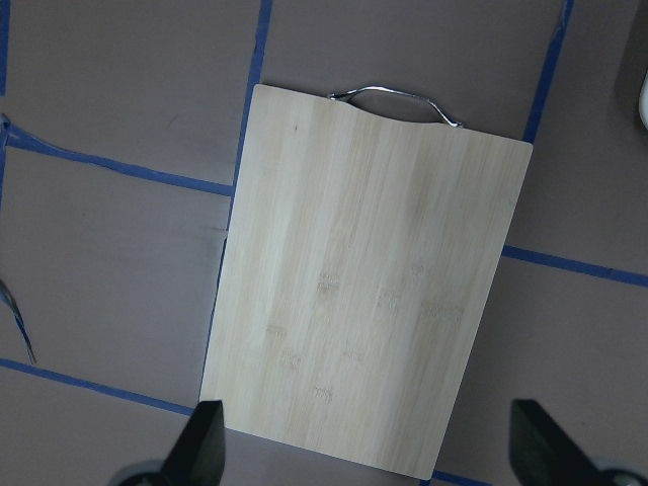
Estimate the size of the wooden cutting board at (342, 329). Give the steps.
Actual size ≈ 32.2 cm
Opposite edges: (314, 449), (392, 120)
Apparent size = √((392 - 314)² + (449 - 120)²) = 338 px
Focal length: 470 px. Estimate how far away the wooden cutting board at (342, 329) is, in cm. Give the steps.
Depth = focal length × actual size / apparent size = 470 × 32.2 / 338 = 44.8 cm
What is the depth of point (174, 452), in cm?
11.6
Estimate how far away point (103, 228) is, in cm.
45.9
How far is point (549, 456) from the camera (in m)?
0.119
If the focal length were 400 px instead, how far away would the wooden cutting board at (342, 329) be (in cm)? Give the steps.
Depth = focal length × actual size / apparent size = 400 × 32.2 / 338 = 38.1 cm
